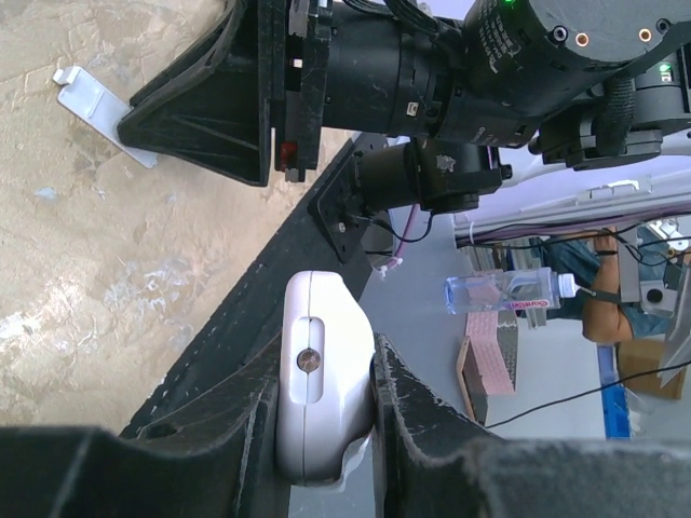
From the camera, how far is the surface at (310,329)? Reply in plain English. Roughly 0.113 meters.
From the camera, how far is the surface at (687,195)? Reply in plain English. Roughly 0.633 meters.
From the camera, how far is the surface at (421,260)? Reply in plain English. Roughly 0.635 meters.
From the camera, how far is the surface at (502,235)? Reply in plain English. Roughly 0.775 meters.
